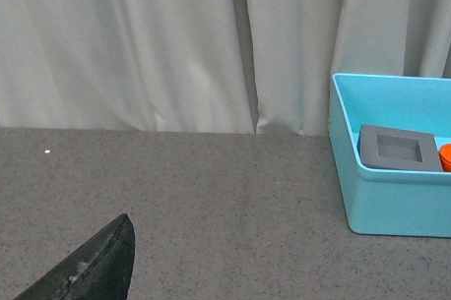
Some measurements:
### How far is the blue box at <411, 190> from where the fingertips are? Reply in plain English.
Straight-line range from the fingertips to the blue box at <411, 190>: 34.2 cm.

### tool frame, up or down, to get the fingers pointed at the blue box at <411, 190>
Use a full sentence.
For pointing at the blue box at <411, 190>, the required vertical shift in the tool frame is down.

